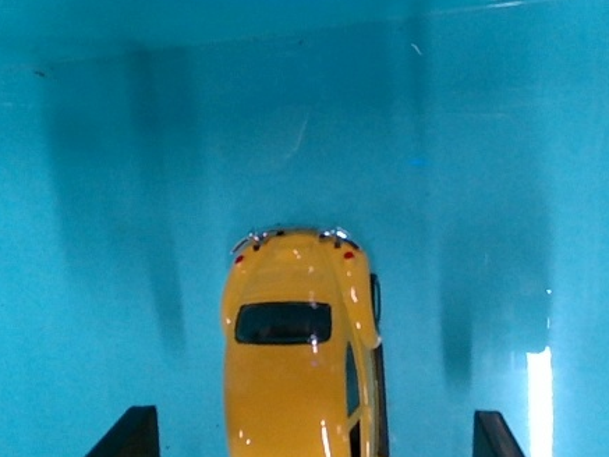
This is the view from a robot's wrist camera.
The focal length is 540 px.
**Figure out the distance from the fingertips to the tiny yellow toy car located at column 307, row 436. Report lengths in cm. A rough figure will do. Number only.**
2

